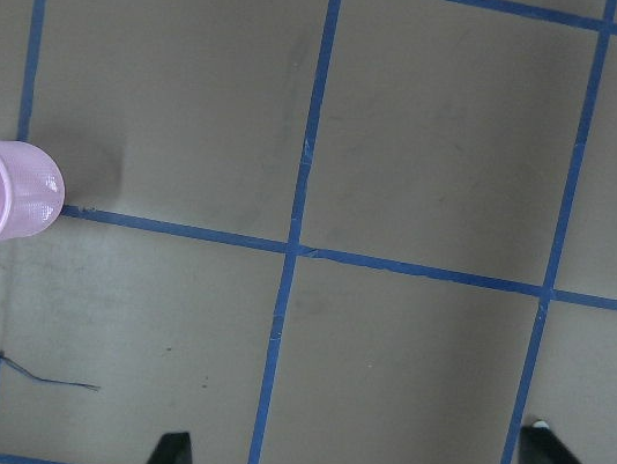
Operator: Quick one: depth of the surface at [368, 57] (centimeters)? Round it. Spell it out.
Robot: Forty-seven centimetres.
Operator: Find the depth of the surface at [508, 448]. (in centimeters) Round it. Spell it out.
Robot: Fifty-one centimetres.
Operator: Find the depth of the surface at [489, 354]. (in centimeters) Round it. Spell it out.
Robot: Fifty centimetres.
